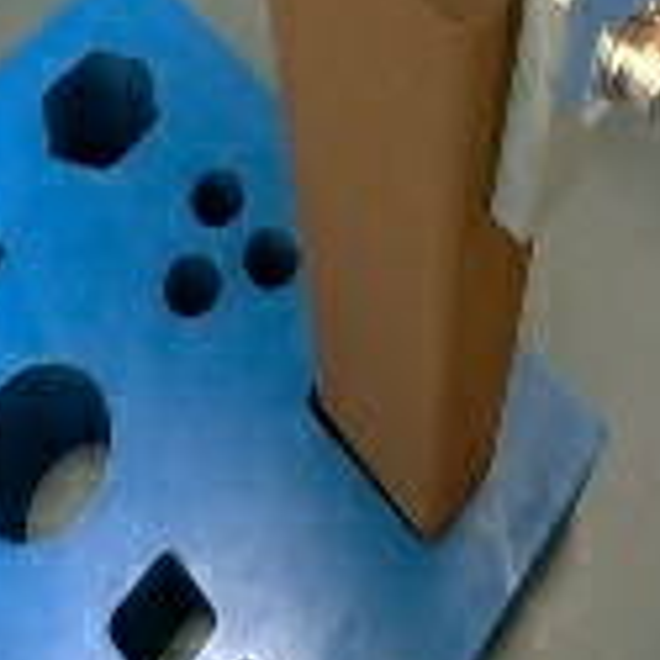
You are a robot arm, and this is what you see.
- Please tell me the depth of pixel (139, 377) as seen from the camera.
- 0.258 meters
- What's the depth to pixel (382, 198)?
- 0.146 meters
- Please tell me the depth of pixel (345, 335) as seen from the camera.
- 0.199 meters
- camera to pixel (641, 182) distance pls
- 0.335 meters
- Depth-wise, pixel (551, 224) or pixel (657, 60): which comes first?
- pixel (657, 60)
